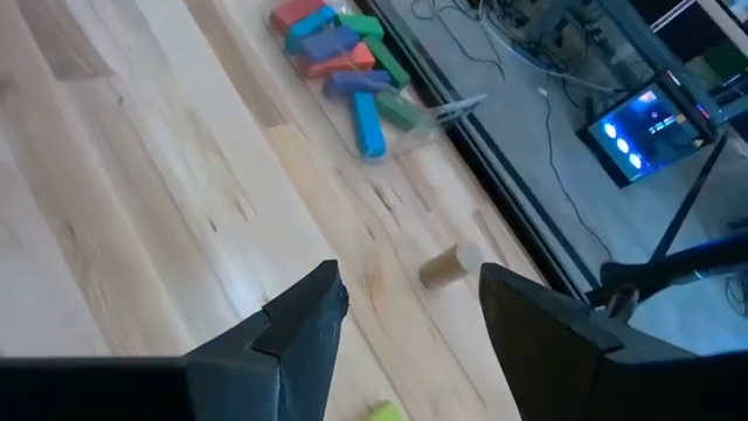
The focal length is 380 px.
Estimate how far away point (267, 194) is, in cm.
33.9
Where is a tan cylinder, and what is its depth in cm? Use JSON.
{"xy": [458, 262], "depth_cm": 33.3}
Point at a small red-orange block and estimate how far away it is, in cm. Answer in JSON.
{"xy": [357, 60], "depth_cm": 43.8}
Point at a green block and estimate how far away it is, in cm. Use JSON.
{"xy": [388, 63], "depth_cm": 47.3}
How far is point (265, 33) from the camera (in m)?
0.423
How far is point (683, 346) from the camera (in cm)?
206.9
